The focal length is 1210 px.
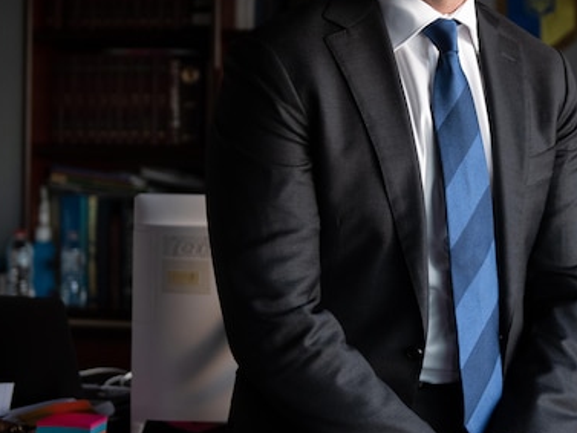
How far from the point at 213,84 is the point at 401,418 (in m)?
2.61

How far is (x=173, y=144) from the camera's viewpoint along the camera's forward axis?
161 inches

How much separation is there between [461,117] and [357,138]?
143mm

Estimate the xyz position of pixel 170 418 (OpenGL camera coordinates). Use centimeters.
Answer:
(-19, -33, -203)

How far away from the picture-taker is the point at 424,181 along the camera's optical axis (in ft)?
5.07

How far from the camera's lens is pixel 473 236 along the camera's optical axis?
5.00 feet

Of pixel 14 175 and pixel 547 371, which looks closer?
pixel 547 371

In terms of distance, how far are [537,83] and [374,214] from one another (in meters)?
0.35

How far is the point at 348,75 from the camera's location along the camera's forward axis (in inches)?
60.4

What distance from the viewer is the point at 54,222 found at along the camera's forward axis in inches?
167

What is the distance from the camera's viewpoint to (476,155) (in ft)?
5.09

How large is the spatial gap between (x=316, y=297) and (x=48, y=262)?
2771 mm

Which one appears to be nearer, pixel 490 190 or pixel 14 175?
pixel 490 190

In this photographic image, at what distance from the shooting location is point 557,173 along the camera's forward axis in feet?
5.56

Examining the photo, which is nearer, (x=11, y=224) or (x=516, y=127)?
(x=516, y=127)

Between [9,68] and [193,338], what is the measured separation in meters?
2.75

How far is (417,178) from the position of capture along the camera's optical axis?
1516 millimetres

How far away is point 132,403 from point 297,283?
65 centimetres

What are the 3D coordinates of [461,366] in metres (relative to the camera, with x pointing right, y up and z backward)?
(0.22, -0.19, -1.52)

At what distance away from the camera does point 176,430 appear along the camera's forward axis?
2.06 metres

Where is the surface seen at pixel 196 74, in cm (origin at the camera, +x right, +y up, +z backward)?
(-30, 47, -406)
